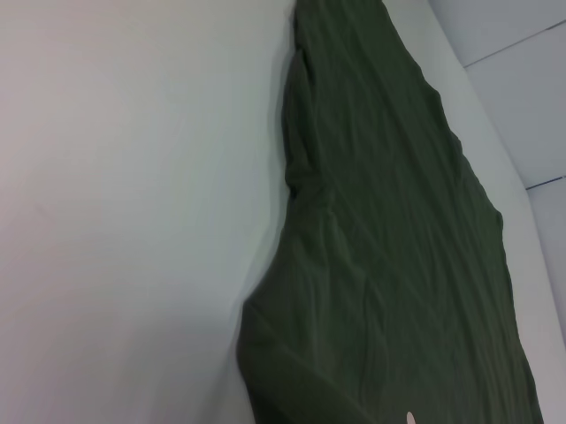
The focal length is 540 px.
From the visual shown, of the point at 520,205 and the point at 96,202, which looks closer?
the point at 96,202

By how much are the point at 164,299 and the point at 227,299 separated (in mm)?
37

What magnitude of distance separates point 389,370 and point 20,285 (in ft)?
0.765

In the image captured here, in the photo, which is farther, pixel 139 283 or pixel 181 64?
pixel 181 64

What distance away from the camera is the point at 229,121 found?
27.4 cm

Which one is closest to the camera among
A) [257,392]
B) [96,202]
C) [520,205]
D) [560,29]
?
[96,202]

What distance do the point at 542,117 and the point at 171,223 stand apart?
105.3 cm

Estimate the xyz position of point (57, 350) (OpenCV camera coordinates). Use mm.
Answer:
(-63, 39, 155)

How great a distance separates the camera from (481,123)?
3.226 ft

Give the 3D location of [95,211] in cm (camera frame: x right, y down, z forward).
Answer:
(-6.1, -0.1, 18.3)

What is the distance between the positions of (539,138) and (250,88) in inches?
38.91

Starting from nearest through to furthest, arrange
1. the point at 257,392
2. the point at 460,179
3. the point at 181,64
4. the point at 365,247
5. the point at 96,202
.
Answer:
1. the point at 96,202
2. the point at 257,392
3. the point at 181,64
4. the point at 365,247
5. the point at 460,179

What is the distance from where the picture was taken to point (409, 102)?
588mm

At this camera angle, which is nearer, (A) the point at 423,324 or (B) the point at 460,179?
(A) the point at 423,324

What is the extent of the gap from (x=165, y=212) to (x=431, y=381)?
0.845 ft

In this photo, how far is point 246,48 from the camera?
31.6 cm

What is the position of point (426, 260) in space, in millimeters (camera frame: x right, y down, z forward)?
(128, 38, 464)

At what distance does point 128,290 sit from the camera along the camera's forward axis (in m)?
0.184

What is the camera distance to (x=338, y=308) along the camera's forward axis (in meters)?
0.291

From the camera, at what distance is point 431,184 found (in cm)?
55.8

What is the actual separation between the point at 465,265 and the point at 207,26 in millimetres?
394

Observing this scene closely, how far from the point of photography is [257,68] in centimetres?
32.0

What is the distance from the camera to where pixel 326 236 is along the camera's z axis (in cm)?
29.3
